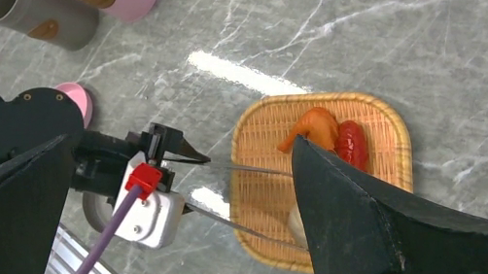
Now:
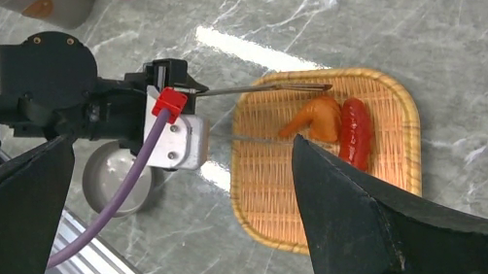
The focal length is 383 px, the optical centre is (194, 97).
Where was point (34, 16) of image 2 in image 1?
[39, 37]
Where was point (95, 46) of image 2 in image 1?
[98, 67]
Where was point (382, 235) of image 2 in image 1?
on the gripper
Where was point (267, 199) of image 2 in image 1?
[266, 218]
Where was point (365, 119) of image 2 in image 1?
[360, 140]
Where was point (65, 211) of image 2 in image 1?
[63, 229]
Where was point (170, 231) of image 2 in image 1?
[169, 250]
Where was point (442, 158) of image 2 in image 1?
[433, 179]
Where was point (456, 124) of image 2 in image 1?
[444, 147]
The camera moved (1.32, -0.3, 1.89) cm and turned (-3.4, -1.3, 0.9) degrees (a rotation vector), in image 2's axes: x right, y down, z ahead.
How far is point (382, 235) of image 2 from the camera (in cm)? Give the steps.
In image 1: it moves with the camera, so can't triangulate
Depth by eye: about 7.7 cm
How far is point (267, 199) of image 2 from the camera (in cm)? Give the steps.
In image 1: (266, 218)
Lens distortion: small
Without the rotation = (266, 218) rotated by (3.4, 1.3, -0.9) degrees = (275, 193)
Disparity in x = 275 - 267 = 8 px, too small to triangulate
Depth by eye: about 44.5 cm
